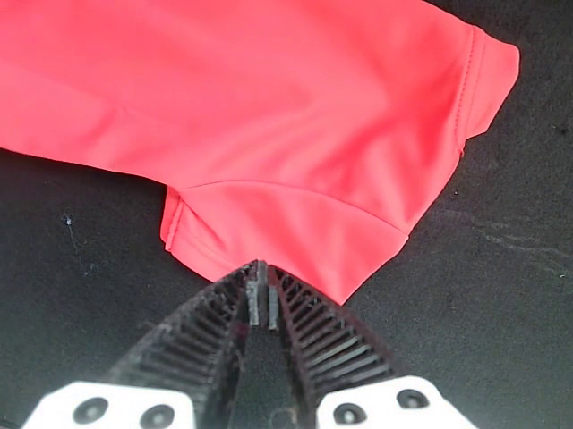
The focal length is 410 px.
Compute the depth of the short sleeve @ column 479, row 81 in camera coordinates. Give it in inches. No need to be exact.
9
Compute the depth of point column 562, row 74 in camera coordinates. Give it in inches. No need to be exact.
10
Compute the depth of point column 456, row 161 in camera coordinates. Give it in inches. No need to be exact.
10
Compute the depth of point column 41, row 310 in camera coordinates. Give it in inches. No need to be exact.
11
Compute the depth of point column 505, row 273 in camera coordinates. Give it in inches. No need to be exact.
11
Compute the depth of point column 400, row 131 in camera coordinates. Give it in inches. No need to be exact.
9
